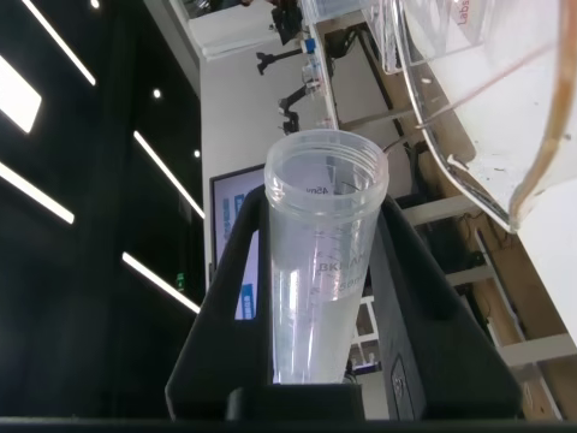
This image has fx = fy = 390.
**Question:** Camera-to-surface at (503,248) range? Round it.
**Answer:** I'd estimate 216 cm.

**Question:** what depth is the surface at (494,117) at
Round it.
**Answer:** That's 30 cm.

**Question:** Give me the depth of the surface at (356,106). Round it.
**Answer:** That's 428 cm.

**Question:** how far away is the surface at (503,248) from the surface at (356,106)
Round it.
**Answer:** roughly 258 cm

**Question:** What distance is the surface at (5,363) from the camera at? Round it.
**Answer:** 347 cm, roughly.

